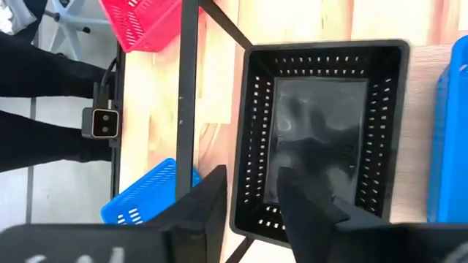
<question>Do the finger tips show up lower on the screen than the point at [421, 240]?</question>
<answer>No</answer>
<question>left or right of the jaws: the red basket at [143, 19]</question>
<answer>Left</answer>
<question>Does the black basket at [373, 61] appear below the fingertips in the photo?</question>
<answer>No</answer>
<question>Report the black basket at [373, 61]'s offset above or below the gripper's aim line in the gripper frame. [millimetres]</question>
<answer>45 millimetres up</answer>
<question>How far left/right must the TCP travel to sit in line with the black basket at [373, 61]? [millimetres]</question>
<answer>100 millimetres to the right</answer>
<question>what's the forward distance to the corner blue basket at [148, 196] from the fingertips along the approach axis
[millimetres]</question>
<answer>209 millimetres</answer>
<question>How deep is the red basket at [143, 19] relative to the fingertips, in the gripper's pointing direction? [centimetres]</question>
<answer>31.8 centimetres</answer>
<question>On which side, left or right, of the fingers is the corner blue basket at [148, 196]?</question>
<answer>Left</answer>
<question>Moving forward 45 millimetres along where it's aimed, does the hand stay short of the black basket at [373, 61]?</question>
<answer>Yes</answer>
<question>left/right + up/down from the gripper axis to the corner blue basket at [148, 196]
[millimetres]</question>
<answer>138 millimetres to the left; 161 millimetres down</answer>
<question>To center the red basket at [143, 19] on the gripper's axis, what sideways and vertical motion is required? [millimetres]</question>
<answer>151 millimetres to the left; 96 millimetres up</answer>
